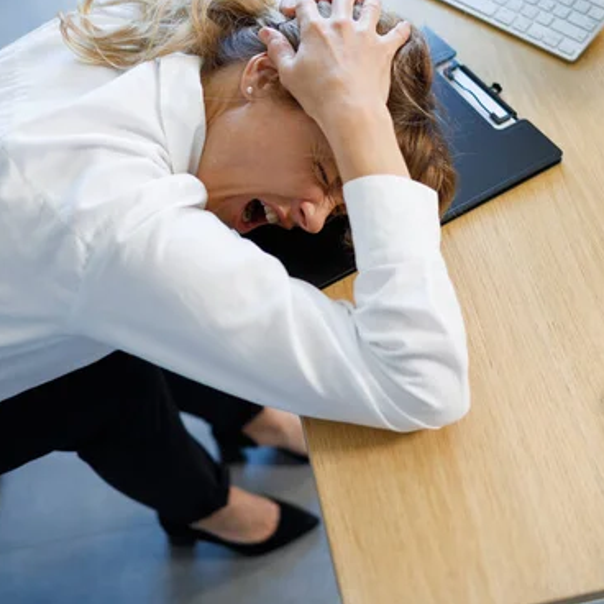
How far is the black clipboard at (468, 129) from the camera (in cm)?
86.1
